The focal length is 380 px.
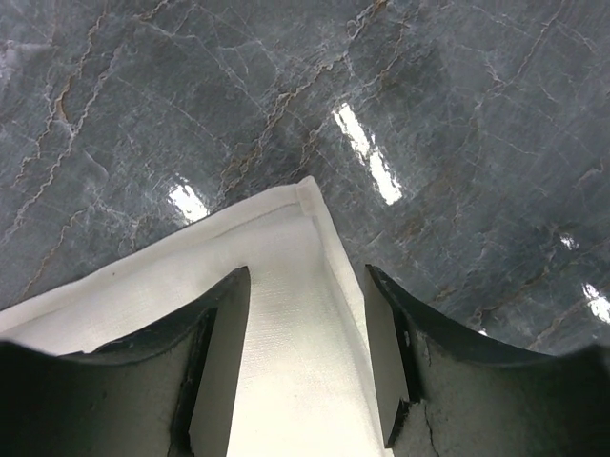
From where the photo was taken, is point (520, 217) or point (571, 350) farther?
point (571, 350)

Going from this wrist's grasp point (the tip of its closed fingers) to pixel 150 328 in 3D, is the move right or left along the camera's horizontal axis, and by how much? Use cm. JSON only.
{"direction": "left", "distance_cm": 3.6}

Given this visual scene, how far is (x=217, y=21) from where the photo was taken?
14.1cm

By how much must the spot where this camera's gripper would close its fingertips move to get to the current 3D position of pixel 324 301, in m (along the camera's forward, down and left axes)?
(0.027, 0.015, -0.008)

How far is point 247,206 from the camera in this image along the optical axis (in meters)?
0.165

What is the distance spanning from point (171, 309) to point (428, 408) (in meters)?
0.130

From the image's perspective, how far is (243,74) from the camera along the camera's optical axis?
14.8 cm

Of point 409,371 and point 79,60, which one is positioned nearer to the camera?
point 409,371

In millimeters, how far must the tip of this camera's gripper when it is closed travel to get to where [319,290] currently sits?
28

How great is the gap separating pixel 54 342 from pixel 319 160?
14.7 cm

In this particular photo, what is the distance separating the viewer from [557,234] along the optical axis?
0.619 feet

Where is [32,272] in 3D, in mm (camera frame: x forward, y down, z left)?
(168, 19, 127)

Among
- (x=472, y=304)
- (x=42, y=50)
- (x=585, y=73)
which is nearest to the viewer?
(x=42, y=50)

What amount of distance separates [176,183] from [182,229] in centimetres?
2.1

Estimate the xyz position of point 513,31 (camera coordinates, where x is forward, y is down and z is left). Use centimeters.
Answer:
(15.2, -8.2, -8.4)

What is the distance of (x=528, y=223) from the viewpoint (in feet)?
0.606

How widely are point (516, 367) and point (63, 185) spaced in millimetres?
175

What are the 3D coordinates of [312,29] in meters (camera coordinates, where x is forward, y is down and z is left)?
(0.145, -0.079, -0.001)

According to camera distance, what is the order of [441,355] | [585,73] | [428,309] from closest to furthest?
[441,355] < [428,309] < [585,73]

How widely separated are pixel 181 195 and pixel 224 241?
27 millimetres

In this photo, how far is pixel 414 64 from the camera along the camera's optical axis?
15.3 centimetres

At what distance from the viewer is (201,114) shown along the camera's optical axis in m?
0.152

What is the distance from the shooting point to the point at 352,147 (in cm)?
16.3

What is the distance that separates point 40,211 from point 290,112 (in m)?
0.116

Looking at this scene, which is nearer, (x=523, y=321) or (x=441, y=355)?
(x=441, y=355)

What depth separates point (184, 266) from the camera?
167 mm

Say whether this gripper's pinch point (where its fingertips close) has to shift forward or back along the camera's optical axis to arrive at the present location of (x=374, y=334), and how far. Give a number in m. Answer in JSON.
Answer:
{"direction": "back", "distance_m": 0.023}
